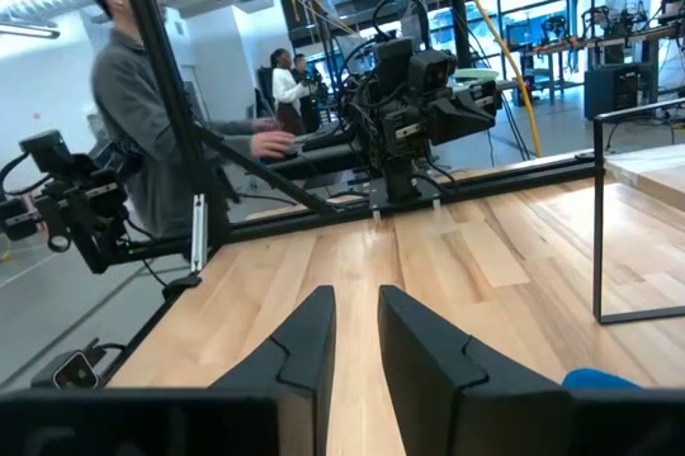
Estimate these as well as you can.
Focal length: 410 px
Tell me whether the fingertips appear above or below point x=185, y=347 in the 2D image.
Above.
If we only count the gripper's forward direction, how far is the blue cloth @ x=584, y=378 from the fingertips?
14.1 centimeters.
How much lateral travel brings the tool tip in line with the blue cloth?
17.5 centimeters to the right.
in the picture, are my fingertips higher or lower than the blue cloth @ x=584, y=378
Higher.
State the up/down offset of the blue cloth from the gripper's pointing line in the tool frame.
14.5 centimeters down.
